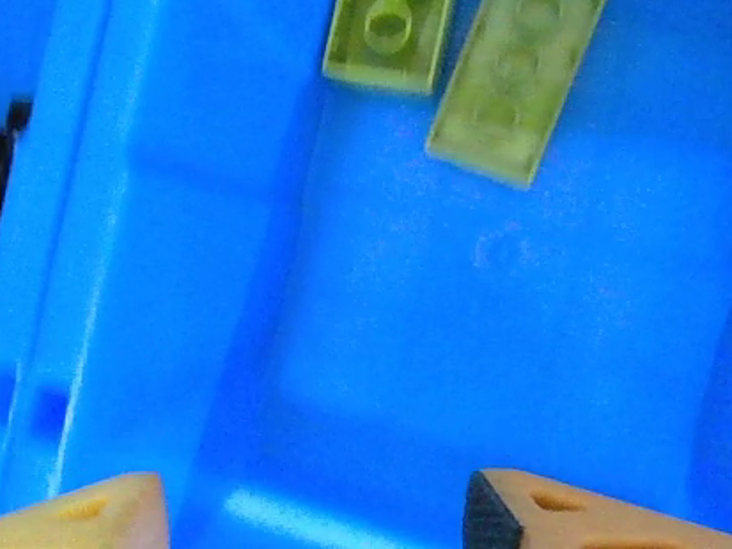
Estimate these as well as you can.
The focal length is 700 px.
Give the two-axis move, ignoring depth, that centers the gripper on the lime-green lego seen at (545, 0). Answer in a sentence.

Depth aside, aligning with the lime-green lego seen at (545, 0) needs a move of 6.7 centimetres right and 4.8 centimetres up.

